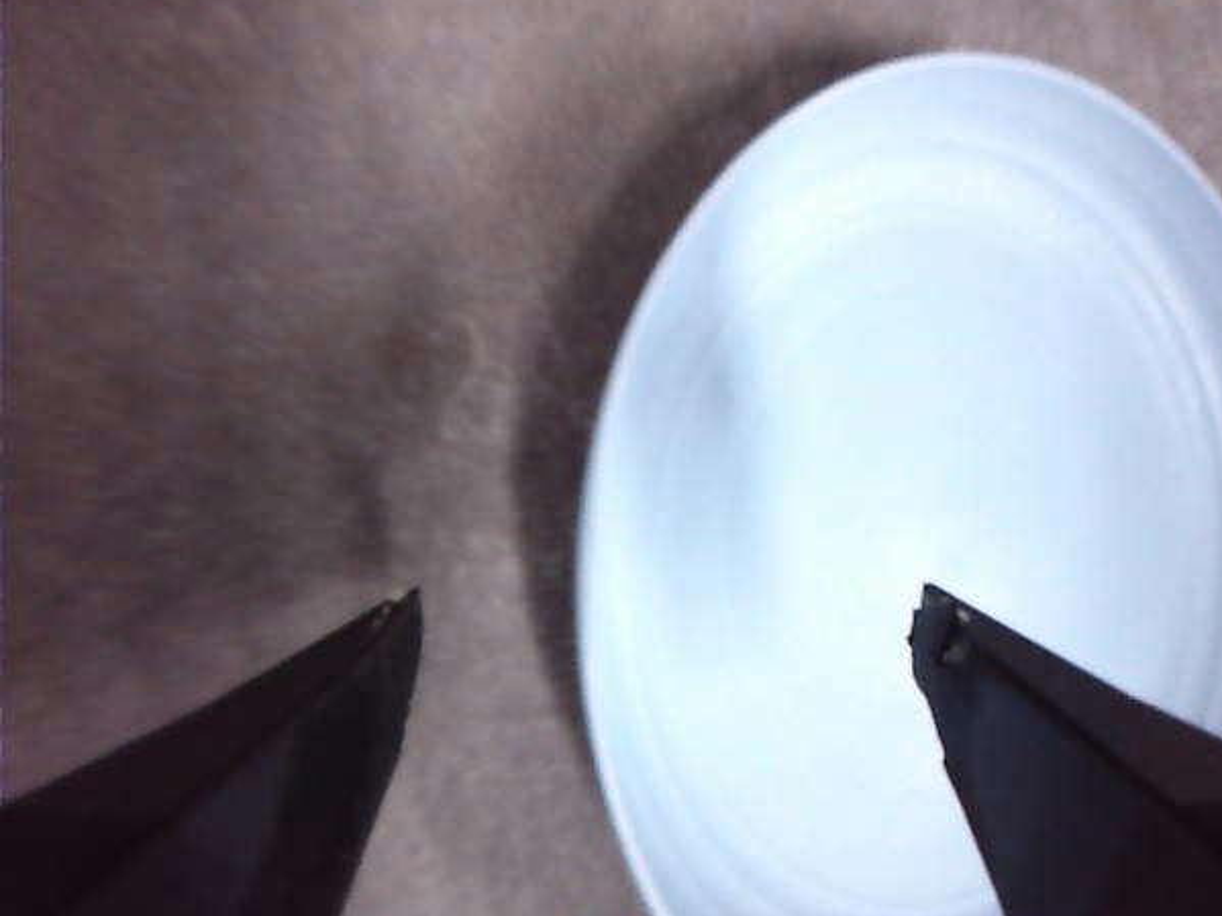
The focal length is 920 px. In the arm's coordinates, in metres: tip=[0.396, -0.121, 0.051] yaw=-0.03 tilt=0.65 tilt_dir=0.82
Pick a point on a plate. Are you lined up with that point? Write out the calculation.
Plate: pixel (959, 339)
Where the gripper would land if lowered straight down: (590, 606)
Error right in the image ≈ 0.092 m
Error up in the image ≈ 0.057 m
Image right, in the arm's axes = (cos(yaw), sin(yaw)) = (cos(-0.03), sin(-0.03)) = (1.000, -0.030)
Image up, in the arm's axes = (-sin(yaw), cos(yaw)) = (0.030, 1.000)
Move = error right × image right + error up × image up = 0.092 × (1.000, -0.030) + 0.057 × (0.030, 1.000) = (0.094, 0.054) m
Target = tip + move = (0.396, -0.121) + (0.094, 0.054) = (0.490, -0.067) m
Length of the move = √(0.094² + 0.054²) = 0.108 m
Lined up (within 0.02 m)? 0.108 ≥ 0.02, so no
